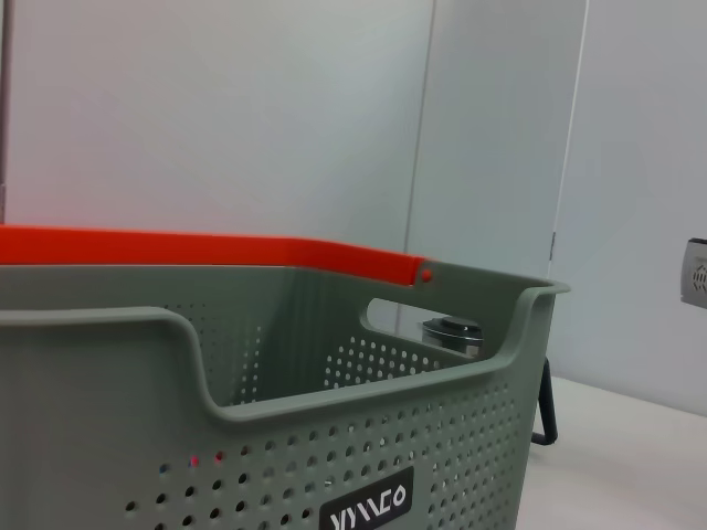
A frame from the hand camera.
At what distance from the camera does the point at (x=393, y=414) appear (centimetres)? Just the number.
28.7

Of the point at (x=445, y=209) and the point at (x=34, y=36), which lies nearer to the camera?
point at (x=34, y=36)

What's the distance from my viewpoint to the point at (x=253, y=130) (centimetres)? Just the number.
53.4

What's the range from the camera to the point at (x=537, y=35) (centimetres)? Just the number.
82.6

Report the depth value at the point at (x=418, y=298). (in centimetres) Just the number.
49.5

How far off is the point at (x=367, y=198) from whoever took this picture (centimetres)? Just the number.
64.7

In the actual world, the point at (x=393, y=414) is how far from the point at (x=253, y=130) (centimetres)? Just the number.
31.6

